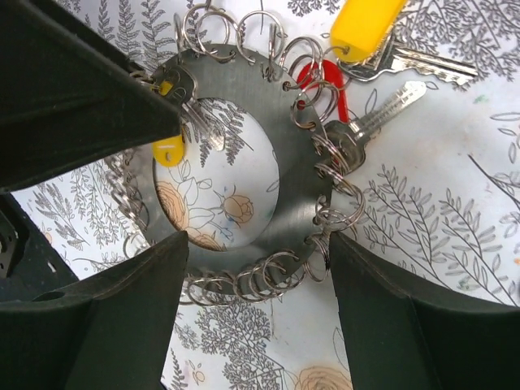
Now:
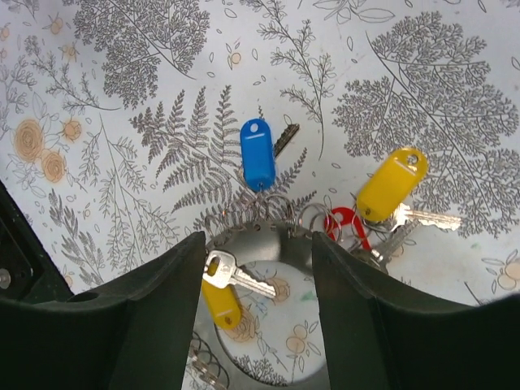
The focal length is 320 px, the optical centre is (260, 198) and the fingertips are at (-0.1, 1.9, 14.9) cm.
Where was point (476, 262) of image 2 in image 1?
[483, 122]
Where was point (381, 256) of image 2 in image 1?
[360, 133]
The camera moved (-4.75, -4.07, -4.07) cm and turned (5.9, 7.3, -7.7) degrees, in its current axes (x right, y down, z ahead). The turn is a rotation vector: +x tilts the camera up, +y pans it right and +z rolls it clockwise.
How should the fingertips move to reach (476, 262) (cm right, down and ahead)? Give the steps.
In image 1: (483, 122)
Lens distortion: small
Corrected for the turn = (483, 122) rotated by (-5.9, -7.3, 7.7) degrees = (430, 185)
Parallax in y = 185 − 262 = -77 px
Pixels from centre = 185 − 198 = -13 px
Depth = (focal length × move down − pixels from centre × move ahead) ÷ parallax = (320 × (-4.07) − (-13) × (-4.07)) ÷ (-77) = (-1302.4 − 52.91) ÷ (-77) = -1355.31 ÷ (-77) = 17.6 cm
Right of the camera ≈ 12.1 cm
Down from the camera ≈ 3.5 cm
Offset = (right, down, depth) − fingertips = (12.1, 3.5, 17.6) − (-0.1, 1.9, 14.9) = (12.2, 1.6, 2.7) cm
Would closing now pinch that exact spot? no
